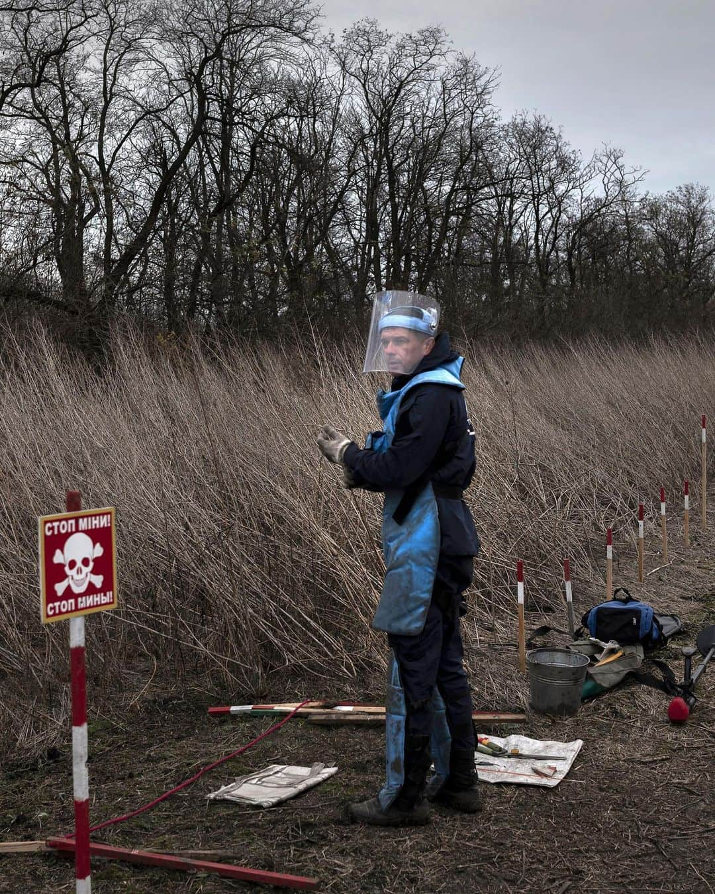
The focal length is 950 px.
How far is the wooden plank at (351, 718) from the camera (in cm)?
408.2
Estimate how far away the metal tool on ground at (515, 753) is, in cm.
378.9
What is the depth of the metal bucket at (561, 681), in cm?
422.7
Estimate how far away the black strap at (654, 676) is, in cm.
454.7
